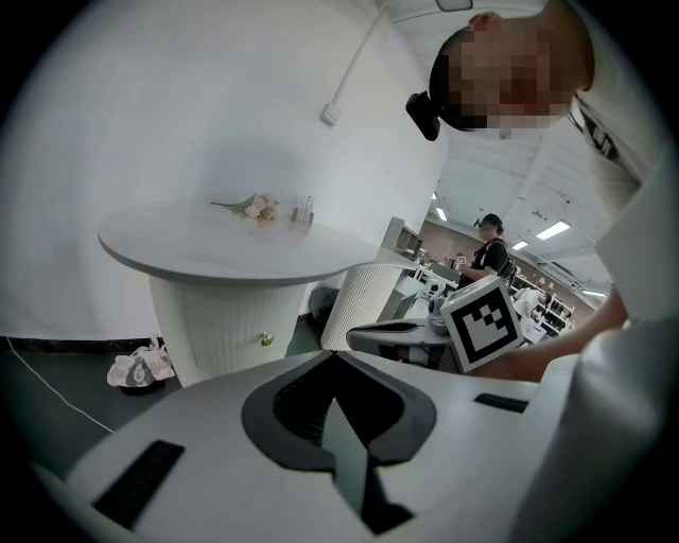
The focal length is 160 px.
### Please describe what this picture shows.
A wide-angle view over a white and black gripper shows an indoor room with a curved table holding flowers, a black-and-white patterned marker, and two people, one close to the camera and one in the background.

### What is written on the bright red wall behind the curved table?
The wall behind the table is white, not red.

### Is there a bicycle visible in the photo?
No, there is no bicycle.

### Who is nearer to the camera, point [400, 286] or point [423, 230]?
Point [400, 286] is nearer.

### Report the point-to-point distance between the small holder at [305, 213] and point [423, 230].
Around 6304 millimetres.

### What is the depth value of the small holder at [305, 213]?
That's 757 millimetres.

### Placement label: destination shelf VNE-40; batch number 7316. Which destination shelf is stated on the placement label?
VNE-40

